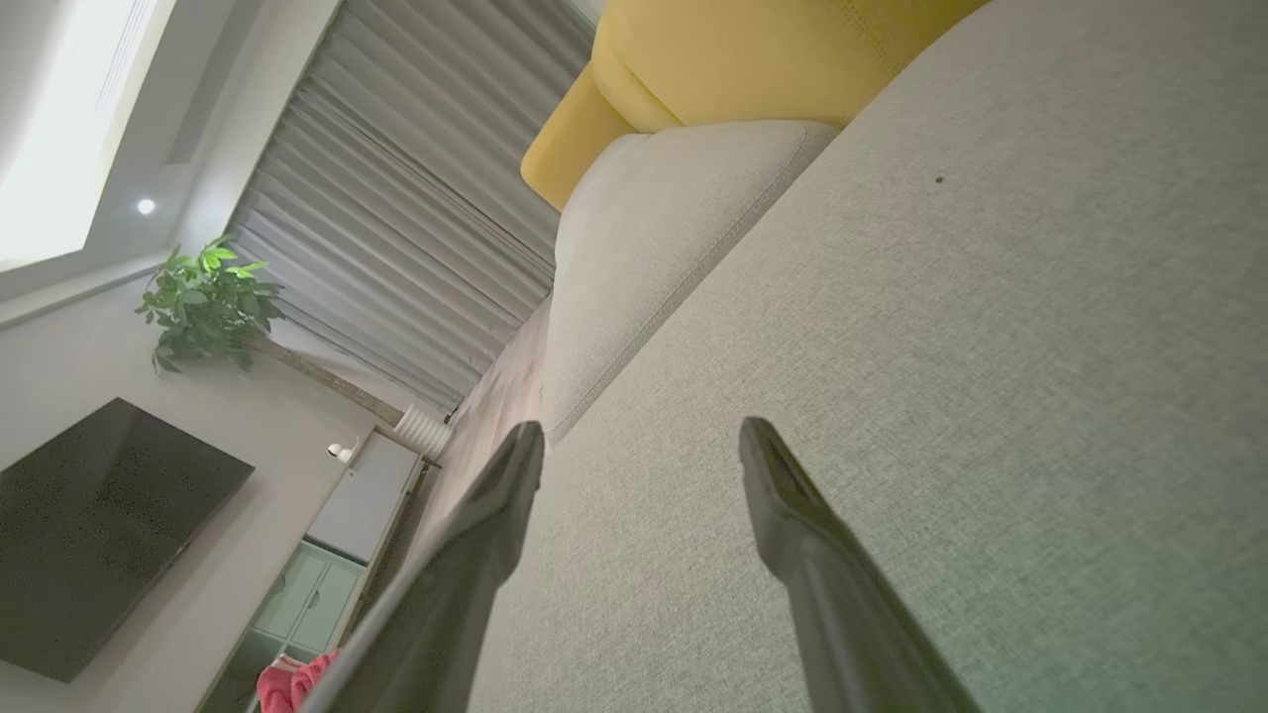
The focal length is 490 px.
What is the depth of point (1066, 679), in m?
0.112
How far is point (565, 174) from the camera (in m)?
2.684
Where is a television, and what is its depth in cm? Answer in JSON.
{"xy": [89, 536], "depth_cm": 184.6}
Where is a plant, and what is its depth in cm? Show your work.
Location: (202, 306)
Edges: (169, 372), (240, 261)
Apparent size = √((240 − 169)² + (372 − 261)²) = 132 px
True size ≈ 78.0 cm
Depth = focal length × true size ÷ apparent size = 490 × 78.0 ÷ 132 = 289.5 cm
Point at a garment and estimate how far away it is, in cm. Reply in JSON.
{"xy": [292, 682], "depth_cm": 51.7}
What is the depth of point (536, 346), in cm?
298.6
